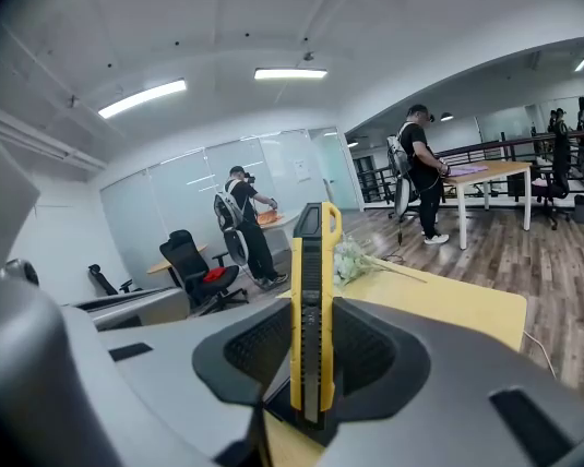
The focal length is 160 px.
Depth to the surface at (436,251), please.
The surface at (436,251) sits about 1.33m away.
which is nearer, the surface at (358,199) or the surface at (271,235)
Going with the surface at (271,235).
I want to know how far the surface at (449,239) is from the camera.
Estimated at 1.37m.
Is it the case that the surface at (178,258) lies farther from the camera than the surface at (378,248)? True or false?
false
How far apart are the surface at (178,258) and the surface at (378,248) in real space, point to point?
Best guess: 2.30m.
